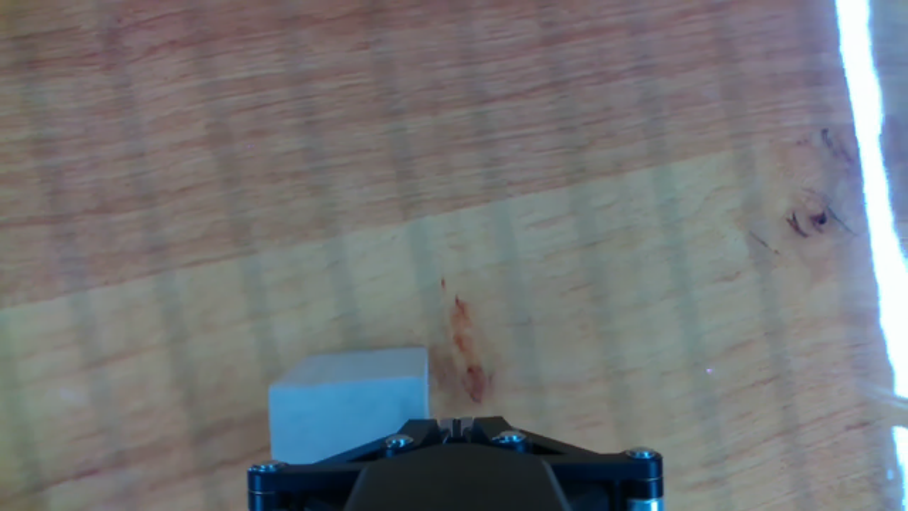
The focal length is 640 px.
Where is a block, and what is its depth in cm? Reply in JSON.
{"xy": [348, 396], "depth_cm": 24.3}
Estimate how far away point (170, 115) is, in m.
0.30
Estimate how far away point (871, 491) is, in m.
0.32
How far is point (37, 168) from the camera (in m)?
0.30
